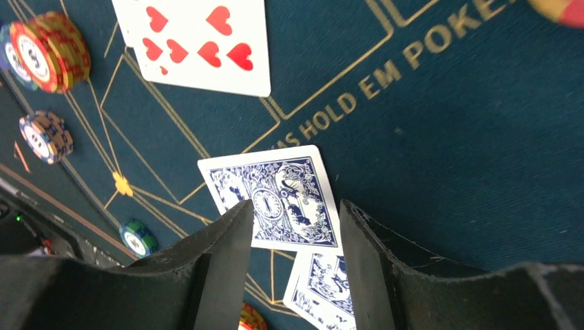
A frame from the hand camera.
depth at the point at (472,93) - 10 centimetres
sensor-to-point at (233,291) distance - 10 centimetres
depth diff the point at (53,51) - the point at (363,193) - 3 centimetres
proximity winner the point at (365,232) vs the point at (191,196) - the point at (365,232)
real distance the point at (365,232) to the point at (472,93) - 6 centimetres
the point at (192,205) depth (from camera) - 22 centimetres
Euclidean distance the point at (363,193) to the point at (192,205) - 13 centimetres
